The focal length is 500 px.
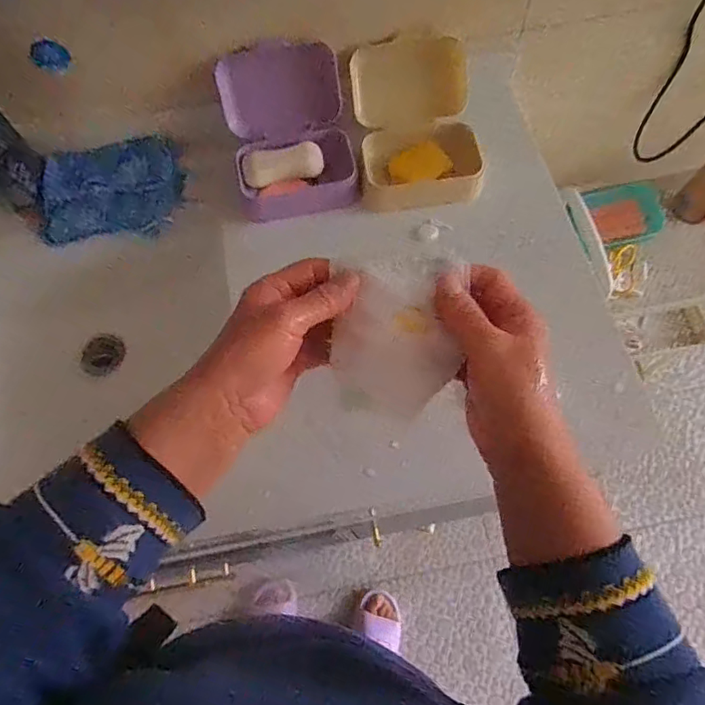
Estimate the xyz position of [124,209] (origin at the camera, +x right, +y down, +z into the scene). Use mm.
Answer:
(-268, -168, 591)

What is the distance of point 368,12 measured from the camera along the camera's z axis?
58.7cm

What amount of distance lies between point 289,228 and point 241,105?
153 millimetres

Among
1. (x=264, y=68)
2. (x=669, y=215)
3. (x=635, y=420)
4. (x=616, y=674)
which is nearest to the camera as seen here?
(x=616, y=674)

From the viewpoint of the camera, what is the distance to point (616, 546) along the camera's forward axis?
275mm

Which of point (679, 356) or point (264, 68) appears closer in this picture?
point (264, 68)

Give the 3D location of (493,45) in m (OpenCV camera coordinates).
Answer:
(0.167, -0.364, 0.597)

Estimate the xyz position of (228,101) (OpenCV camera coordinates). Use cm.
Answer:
(-14.1, -28.4, 57.0)

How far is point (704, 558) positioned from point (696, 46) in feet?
3.52

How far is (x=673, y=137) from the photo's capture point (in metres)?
0.72

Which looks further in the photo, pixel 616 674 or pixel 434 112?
pixel 434 112

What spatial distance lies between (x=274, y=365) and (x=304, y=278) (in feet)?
0.21

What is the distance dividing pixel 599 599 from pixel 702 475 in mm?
1221

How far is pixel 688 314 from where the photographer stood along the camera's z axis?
1.03 metres

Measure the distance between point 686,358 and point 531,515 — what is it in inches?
51.47

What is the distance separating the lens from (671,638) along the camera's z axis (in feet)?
0.88

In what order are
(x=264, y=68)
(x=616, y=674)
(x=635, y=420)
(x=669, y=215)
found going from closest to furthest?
(x=616, y=674) < (x=264, y=68) < (x=669, y=215) < (x=635, y=420)

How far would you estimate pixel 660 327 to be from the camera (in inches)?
41.58

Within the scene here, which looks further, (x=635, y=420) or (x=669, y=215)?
(x=635, y=420)

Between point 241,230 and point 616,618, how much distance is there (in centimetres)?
48.2

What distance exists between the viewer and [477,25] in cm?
58.8

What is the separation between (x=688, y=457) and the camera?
1.25 m

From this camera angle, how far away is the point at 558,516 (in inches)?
11.21
